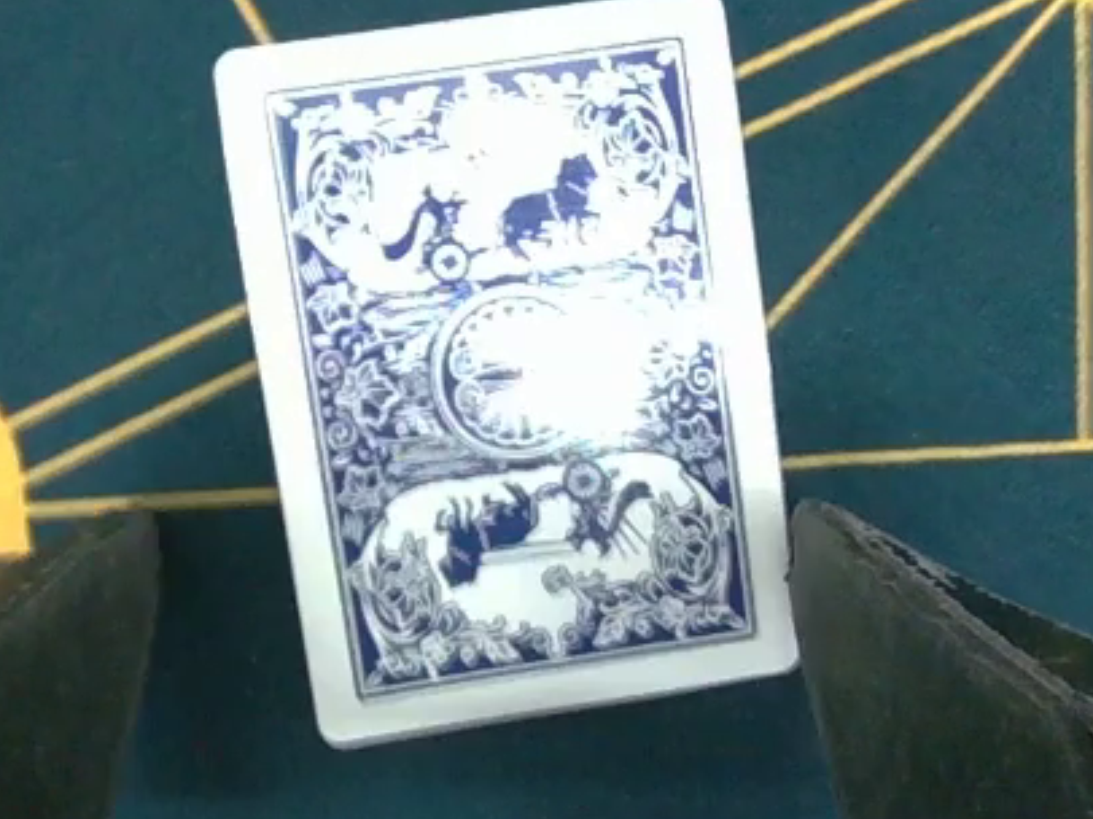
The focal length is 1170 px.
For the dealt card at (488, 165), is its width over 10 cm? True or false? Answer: false
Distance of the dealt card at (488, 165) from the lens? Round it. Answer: It's about 15 cm away.
